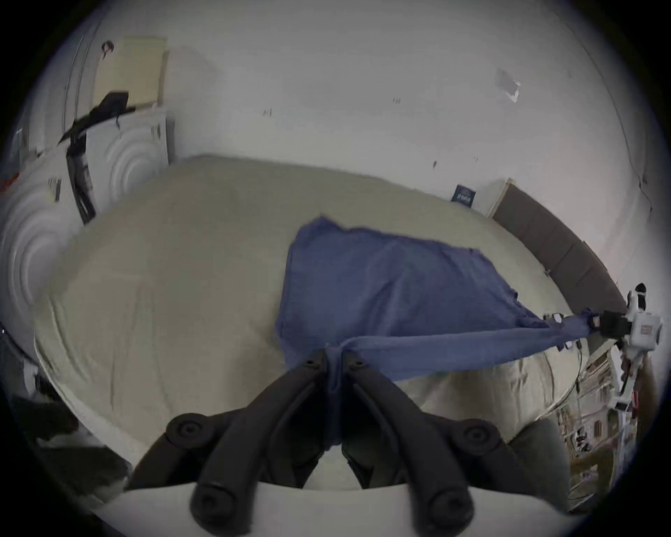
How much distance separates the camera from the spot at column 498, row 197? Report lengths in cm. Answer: about 104.0 centimeters
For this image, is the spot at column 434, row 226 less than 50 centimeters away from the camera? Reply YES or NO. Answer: NO
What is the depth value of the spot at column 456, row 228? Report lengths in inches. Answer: about 27.8 inches
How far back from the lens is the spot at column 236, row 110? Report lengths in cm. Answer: about 74.0 centimeters
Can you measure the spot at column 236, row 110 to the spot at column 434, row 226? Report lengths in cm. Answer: about 112.3 centimeters
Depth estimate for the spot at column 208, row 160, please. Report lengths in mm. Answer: about 756 millimeters
